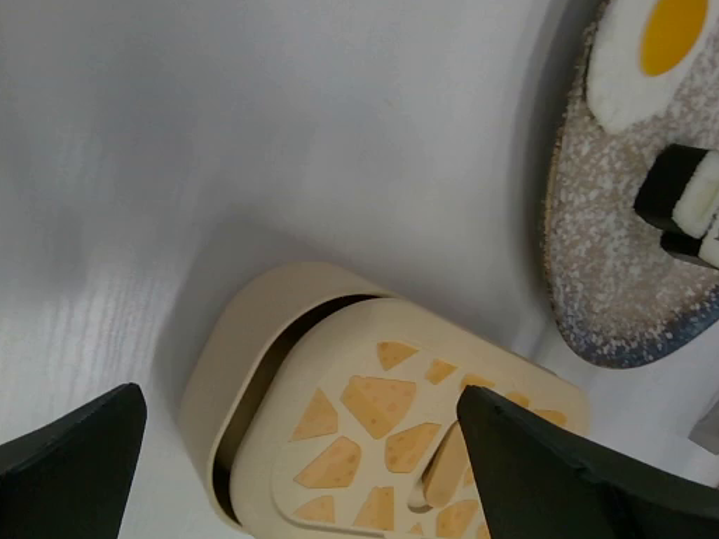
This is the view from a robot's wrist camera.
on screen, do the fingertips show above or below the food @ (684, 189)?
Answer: Below.
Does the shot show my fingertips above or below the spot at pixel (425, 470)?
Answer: Above.
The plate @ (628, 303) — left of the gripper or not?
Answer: No.
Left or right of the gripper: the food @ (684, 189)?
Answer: Right.
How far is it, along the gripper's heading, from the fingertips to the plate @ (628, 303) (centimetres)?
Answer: 14.6cm.
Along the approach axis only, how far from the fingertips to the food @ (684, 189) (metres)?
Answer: 0.150m.
